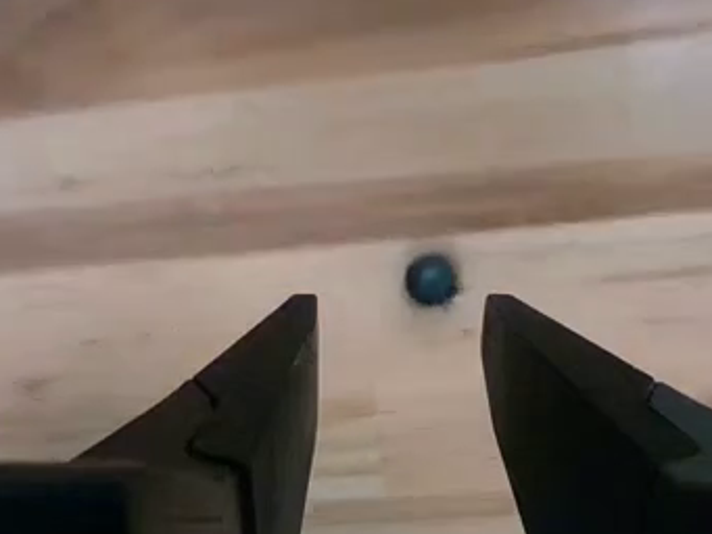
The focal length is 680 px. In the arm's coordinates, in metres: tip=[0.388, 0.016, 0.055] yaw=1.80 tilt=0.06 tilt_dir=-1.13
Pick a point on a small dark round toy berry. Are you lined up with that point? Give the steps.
Small dark round toy berry: pixel (433, 270)
Going straight down, the gripper lands at: (406, 193)
Error right in the picture ≈ 0.007 m
Error up in the picture ≈ -0.018 m
Picture right, in the arm's axes = (cos(yaw), sin(yaw)) = (cos(1.80), sin(1.80)) = (-0.227, 0.974)
Picture up, in the arm's axes = (-sin(yaw), cos(yaw)) = (-0.974, -0.227)
Move = error right * picture right + error up * picture up = 0.007 * (-0.227, 0.974) + (-0.018) * (-0.974, -0.227) = (0.016, 0.011) m
New position = tip + move = (0.388, 0.016) + (0.016, 0.011) = (0.404, 0.027) m
Distance to move = sqrt(0.016^2 + 0.011^2) = 0.019 m
Lined up (within 0.02 m)? 0.019 < 0.02, so yes
